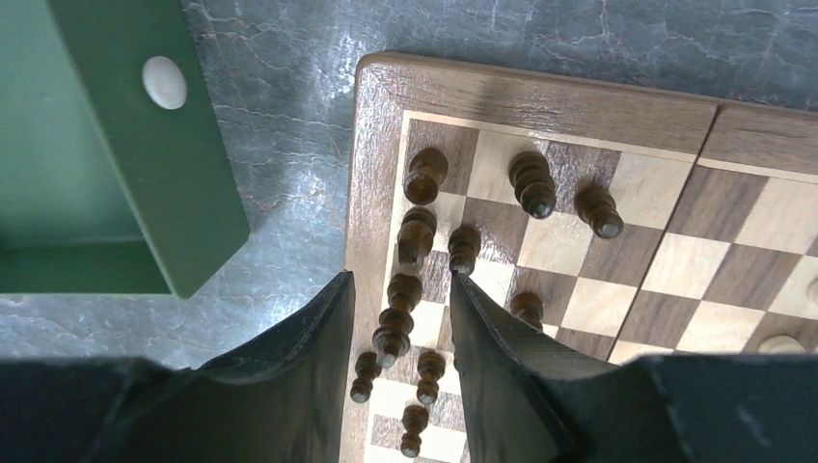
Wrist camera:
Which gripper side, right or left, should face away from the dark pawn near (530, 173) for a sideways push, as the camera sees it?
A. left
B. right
A

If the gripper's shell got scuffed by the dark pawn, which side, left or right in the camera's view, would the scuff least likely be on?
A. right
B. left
B

